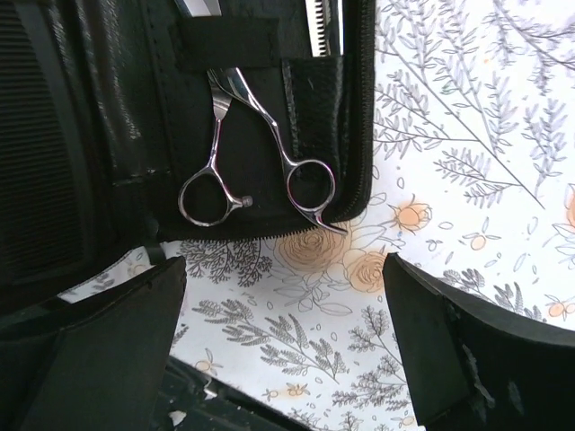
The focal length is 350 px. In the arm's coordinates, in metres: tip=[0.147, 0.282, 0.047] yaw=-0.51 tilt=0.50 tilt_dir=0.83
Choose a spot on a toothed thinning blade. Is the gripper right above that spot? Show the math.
Toothed thinning blade: pixel (320, 47)
Spot straight below the gripper: (279, 241)
Error right in the picture ≈ 0.018 m
Error up in the picture ≈ 0.085 m
Picture right, in the arm's axes = (cos(yaw), sin(yaw)) = (cos(-0.51), sin(-0.51)) = (0.873, -0.488)
Picture up, in the arm's axes = (-sin(yaw), cos(yaw)) = (0.488, 0.873)
Move = error right * picture right + error up * picture up = 0.018 * (0.873, -0.488) + 0.085 * (0.488, 0.873) = (0.057, 0.065) m
New position = tip + move = (0.147, 0.282) + (0.057, 0.065) = (0.204, 0.347) m
Length of the move = sqrt(0.057^2 + 0.065^2) = 0.086 m
Lined up (within 0.02 m)? 0.086 >= 0.02, so no
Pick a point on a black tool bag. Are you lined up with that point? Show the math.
Black tool bag: pixel (106, 112)
Spot straight below the gripper: (279, 241)
Error right in the picture ≈ -0.069 m
Error up in the picture ≈ 0.061 m
Picture right, in the arm's axes = (cos(yaw), sin(yaw)) = (cos(-0.51), sin(-0.51)) = (0.873, -0.488)
Picture up, in the arm's axes = (-sin(yaw), cos(yaw)) = (0.488, 0.873)
Move = error right * picture right + error up * picture up = -0.069 * (0.873, -0.488) + 0.061 * (0.488, 0.873) = (-0.030, 0.087) m
New position = tip + move = (0.147, 0.282) + (-0.030, 0.087) = (0.117, 0.369) m
Length of the move = sqrt((-0.030)^2 + 0.087^2) = 0.092 m
Lined up (within 0.02 m)? 0.092 >= 0.02, so no
